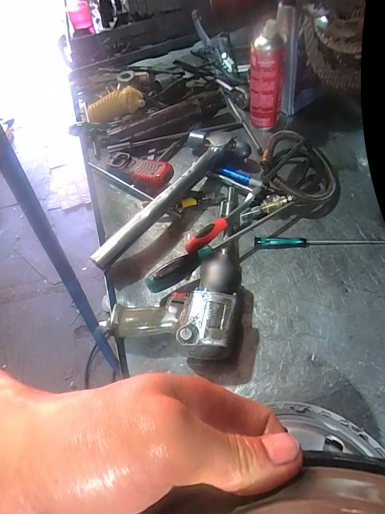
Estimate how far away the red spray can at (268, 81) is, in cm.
61.7
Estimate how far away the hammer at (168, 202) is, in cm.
57.9
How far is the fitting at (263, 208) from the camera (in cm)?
56.2
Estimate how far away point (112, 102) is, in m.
0.67
